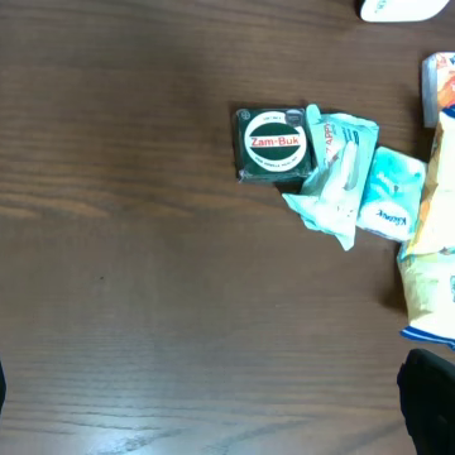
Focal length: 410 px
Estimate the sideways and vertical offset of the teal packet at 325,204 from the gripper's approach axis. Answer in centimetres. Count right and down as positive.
(+10.8, +6.2)
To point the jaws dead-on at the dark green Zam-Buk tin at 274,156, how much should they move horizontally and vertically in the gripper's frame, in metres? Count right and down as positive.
(+0.068, +0.029)
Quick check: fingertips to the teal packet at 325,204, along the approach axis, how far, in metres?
0.250
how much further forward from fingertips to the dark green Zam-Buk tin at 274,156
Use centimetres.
28.1
